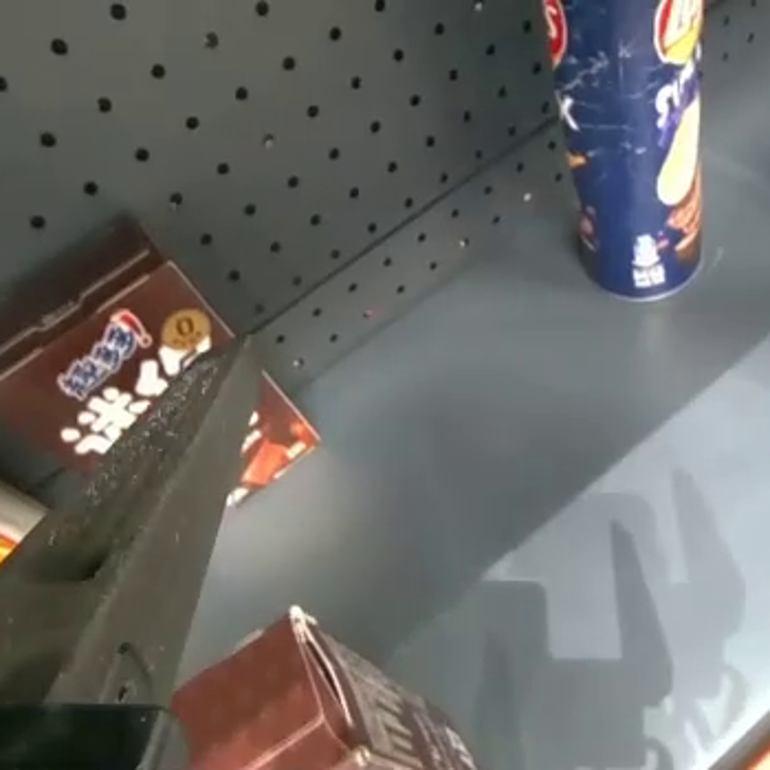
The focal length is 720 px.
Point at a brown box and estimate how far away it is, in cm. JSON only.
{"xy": [293, 711], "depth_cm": 16.8}
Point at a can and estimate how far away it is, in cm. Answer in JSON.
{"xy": [625, 42], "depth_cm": 27.3}
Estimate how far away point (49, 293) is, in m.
0.288
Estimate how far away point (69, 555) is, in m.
0.079
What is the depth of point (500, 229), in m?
0.440
